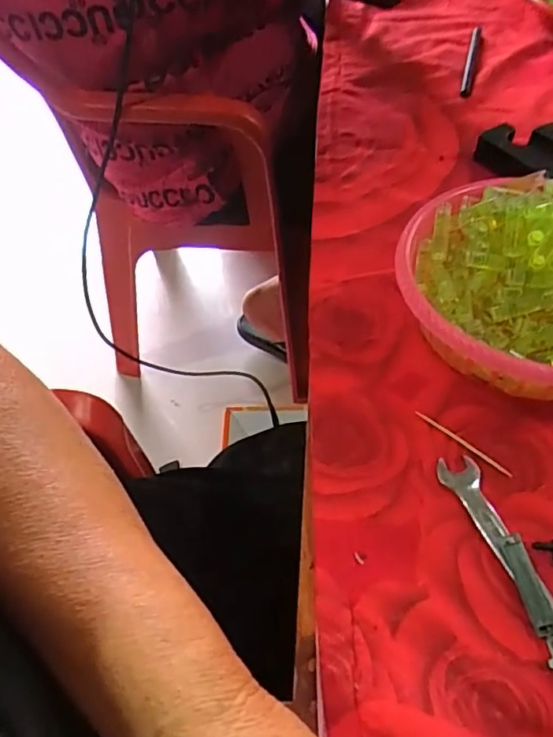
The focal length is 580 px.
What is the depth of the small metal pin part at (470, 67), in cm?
59.7
